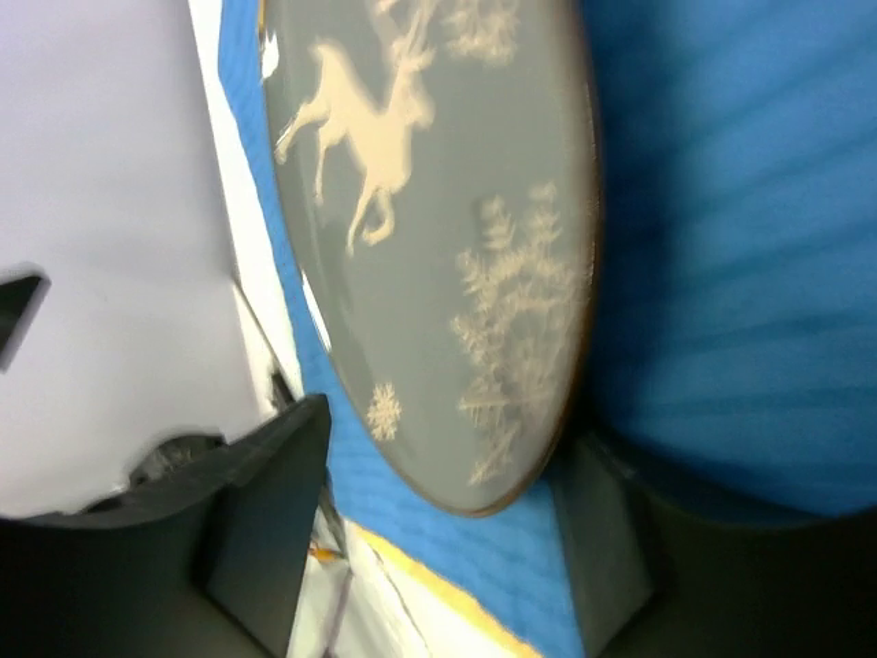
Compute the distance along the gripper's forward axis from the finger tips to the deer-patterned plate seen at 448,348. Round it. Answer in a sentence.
Along the tool axis, the deer-patterned plate seen at 448,348 sits beyond the tool tip by 3 cm.
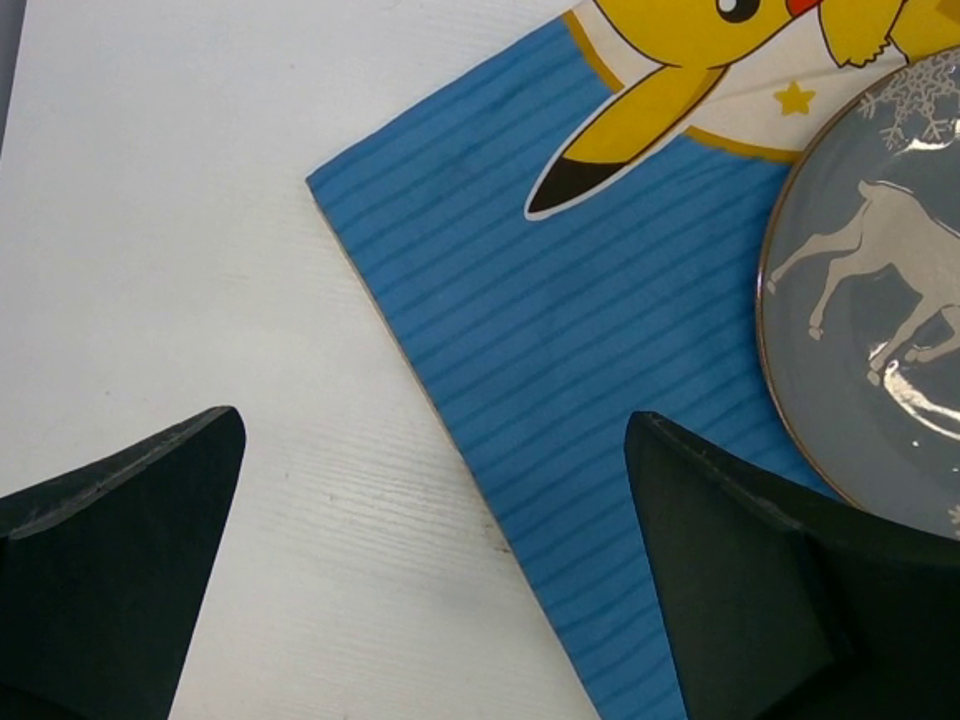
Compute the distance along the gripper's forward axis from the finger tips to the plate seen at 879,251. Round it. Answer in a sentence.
Along the tool axis, the plate seen at 879,251 sits beyond the tool tip by 12 cm.
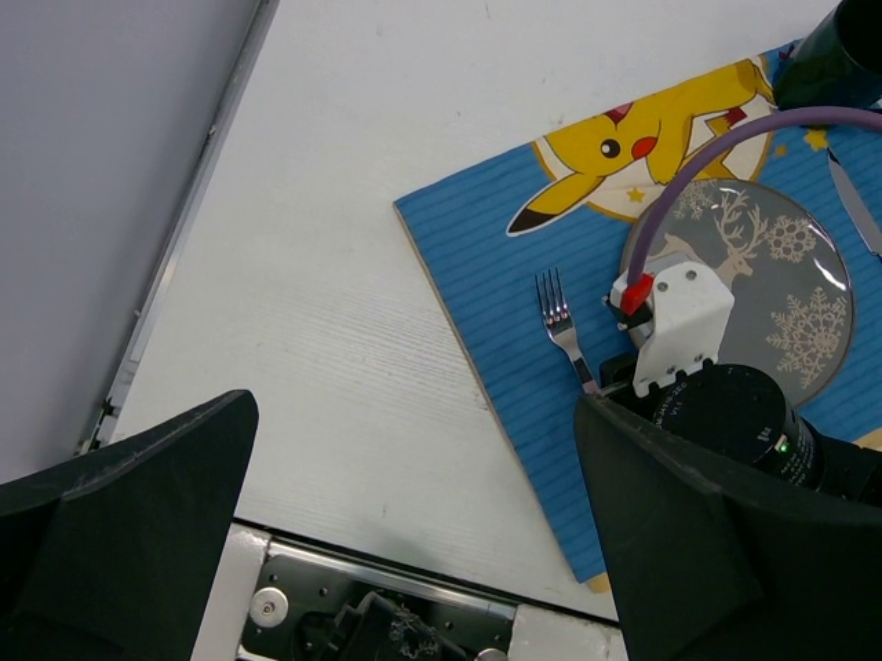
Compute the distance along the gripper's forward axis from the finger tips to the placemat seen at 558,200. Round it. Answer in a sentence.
Along the tool axis, the placemat seen at 558,200 sits beyond the tool tip by 32 cm.
